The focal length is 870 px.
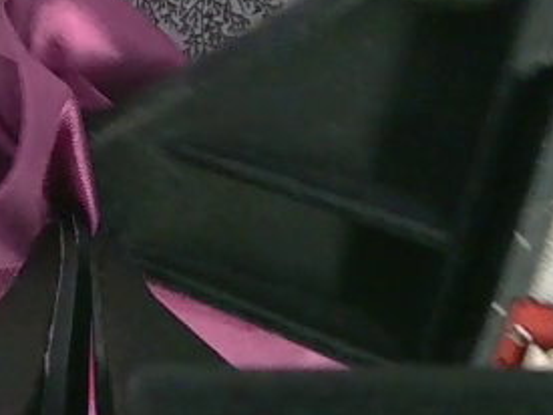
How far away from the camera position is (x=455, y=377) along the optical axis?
0.037m

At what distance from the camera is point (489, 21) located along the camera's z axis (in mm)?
130

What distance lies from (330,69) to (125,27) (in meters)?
0.038

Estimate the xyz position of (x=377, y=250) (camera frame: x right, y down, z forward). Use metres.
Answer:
(0.015, 0.007, 0.144)

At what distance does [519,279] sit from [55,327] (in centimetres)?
6.6

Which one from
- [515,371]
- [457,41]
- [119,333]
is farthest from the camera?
[457,41]

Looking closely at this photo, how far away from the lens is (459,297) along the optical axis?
135 millimetres

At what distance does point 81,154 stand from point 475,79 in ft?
0.201

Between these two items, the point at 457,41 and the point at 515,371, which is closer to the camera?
the point at 515,371

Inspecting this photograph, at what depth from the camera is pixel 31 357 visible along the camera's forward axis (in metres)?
0.085

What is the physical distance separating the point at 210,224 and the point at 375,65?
0.037 metres

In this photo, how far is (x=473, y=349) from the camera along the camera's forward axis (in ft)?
0.435

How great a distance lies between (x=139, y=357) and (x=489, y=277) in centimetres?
6.1

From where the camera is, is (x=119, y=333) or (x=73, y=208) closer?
(x=119, y=333)

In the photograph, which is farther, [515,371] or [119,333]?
[119,333]

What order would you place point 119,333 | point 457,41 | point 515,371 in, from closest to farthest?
point 515,371, point 119,333, point 457,41

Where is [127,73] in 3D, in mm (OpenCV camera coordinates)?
(-26, -24, 151)

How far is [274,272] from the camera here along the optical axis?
5.88 inches

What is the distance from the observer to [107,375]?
0.081 metres

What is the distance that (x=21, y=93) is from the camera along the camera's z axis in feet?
0.452

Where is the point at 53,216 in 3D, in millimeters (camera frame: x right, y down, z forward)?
(-37, 2, 140)

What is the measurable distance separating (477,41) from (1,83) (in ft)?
0.247

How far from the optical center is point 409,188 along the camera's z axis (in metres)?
0.142
